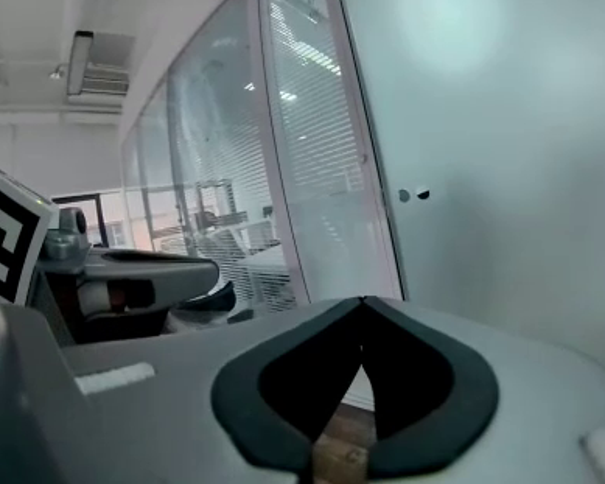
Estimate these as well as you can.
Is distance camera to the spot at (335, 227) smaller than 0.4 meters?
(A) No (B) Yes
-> (A) No
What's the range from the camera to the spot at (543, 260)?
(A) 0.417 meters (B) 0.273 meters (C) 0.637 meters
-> (A) 0.417 meters
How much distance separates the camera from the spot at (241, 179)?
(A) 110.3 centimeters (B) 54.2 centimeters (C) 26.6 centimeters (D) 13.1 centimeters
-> (A) 110.3 centimeters
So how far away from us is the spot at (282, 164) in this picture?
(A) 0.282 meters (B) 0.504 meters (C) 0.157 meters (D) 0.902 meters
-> (D) 0.902 meters
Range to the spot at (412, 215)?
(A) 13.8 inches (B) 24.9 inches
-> (B) 24.9 inches
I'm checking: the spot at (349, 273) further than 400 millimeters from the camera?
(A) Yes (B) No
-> (A) Yes
